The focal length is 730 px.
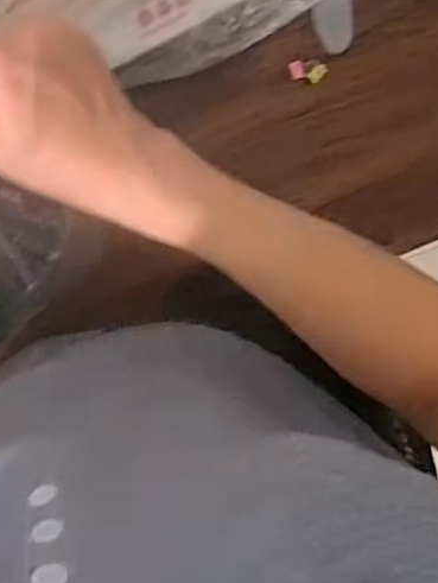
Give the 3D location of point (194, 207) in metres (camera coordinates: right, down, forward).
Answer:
(-0.013, -0.041, 0.348)

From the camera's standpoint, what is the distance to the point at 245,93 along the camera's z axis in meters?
0.65

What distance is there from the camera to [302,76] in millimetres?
643

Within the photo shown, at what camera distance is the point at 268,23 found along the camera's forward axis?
59.4cm

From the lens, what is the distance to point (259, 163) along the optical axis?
0.65 meters

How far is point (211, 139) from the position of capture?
651mm

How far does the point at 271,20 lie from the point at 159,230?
1.065ft

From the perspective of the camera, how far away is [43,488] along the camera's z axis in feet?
0.91

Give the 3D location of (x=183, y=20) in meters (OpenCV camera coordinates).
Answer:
(-0.031, -0.232, 0.602)

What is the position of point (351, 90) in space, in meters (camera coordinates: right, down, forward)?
(0.117, -0.180, 0.650)

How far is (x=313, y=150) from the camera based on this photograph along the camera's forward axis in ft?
2.14

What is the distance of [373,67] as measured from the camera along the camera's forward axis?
0.65 metres

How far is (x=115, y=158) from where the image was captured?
13.04 inches
